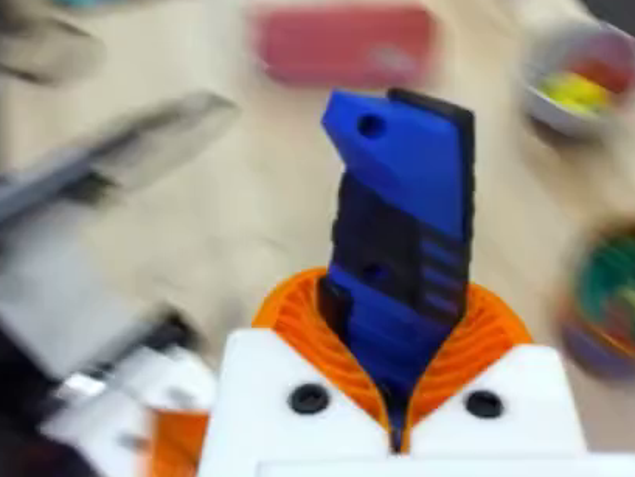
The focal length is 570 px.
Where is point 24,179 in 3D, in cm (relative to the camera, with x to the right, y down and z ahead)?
(-15.2, -3.1, 31.7)

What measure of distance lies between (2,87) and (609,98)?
29.35 inches

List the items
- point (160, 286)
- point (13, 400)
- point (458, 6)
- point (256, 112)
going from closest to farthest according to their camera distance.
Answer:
point (13, 400) < point (160, 286) < point (256, 112) < point (458, 6)

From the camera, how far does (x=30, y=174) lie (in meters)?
0.32

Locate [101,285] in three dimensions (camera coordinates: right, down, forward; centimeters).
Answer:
(-12.7, 2.8, 35.6)

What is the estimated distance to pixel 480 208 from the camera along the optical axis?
62.3cm

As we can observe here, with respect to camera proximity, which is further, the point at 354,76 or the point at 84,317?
the point at 354,76

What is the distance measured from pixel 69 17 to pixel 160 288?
1.464 feet

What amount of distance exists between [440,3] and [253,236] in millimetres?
446

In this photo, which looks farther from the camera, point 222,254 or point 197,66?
point 197,66

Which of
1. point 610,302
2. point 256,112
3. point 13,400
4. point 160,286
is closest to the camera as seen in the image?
point 13,400

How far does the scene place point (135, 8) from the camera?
2.695ft

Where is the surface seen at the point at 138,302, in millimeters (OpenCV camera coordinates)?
(-179, 65, 602)

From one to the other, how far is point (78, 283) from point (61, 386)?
66mm

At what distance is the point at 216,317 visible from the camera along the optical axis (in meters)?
0.59

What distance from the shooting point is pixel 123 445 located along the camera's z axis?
1.186 ft

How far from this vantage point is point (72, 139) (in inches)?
28.24

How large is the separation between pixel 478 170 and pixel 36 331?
0.48m

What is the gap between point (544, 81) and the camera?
668 mm

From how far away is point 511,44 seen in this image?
750 mm

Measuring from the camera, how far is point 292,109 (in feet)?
2.35

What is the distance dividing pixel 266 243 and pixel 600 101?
1.351 ft
